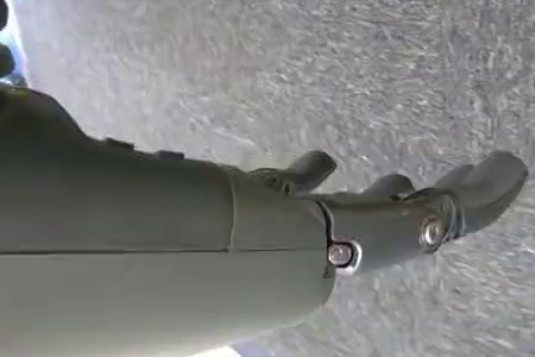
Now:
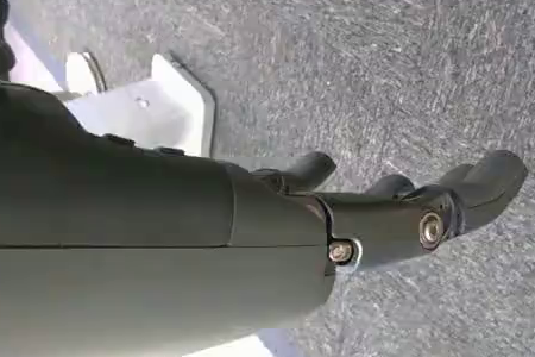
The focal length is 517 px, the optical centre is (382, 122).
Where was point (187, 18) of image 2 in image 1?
[217, 139]
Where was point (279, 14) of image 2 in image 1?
[302, 107]
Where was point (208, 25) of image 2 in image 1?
[238, 139]
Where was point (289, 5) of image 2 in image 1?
[309, 95]
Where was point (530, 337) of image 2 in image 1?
out of view
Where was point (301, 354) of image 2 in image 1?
out of view
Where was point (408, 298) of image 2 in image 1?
out of view
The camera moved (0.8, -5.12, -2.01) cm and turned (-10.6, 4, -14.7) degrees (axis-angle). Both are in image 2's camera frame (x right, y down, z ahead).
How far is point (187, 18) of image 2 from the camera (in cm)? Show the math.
In image 1: (217, 139)
Lens distortion: small
Without the rotation = (217, 139) rotated by (10.6, -4, 14.7) degrees = (187, -6)
Parallax in y = -6 - 18 = -24 px
Pixels from centre = -6 - 122 = -128 px
Depth = (focal length · move down - pixels from centre · move ahead) / parallax = (517 · (-5.12) - (-128) · (-2.01)) / (-24) = (-2647.04 - 257.28) / (-24) = -2904.32 / (-24) = 121.0 cm
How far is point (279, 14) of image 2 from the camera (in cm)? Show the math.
In image 1: (302, 107)
Lens distortion: small
Without the rotation = (302, 107) rotated by (10.6, -4, 14.7) degrees = (281, -16)
Parallax in y = -16 - 14 = -30 px
Pixels from centre = -16 - 122 = -138 px
Depth = (focal length · move down - pixels from centre · move ahead) / parallax = (517 · (-5.12) - (-138) · (-2.01)) / (-30) = (-2647.04 - 277.38) / (-30) = -2924.42 / (-30) = 97.5 cm
